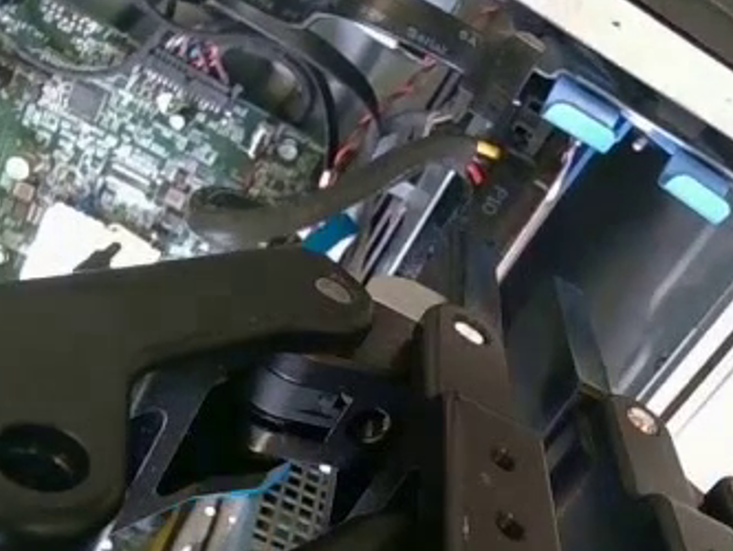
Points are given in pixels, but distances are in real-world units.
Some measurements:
> Please compute the straight-line distance between the point at (542, 67) and the point at (97, 206).
22.4 centimetres
> Is the point at (60, 155) or is the point at (408, 474) the farther one from the camera?
the point at (60, 155)
> From the point at (60, 155), how far is the point at (408, 474)?
28.8 centimetres
> Depth reading at the point at (97, 206)?
35.7 centimetres
> The point at (425, 36) closer than 20 centimetres to the lens? (yes/no)
yes
> Which one is deeper in the image, the point at (542, 67) or the point at (329, 448)?
the point at (542, 67)
> does the point at (604, 437) sit further than 6 centimetres away from the lens
(yes/no)
yes
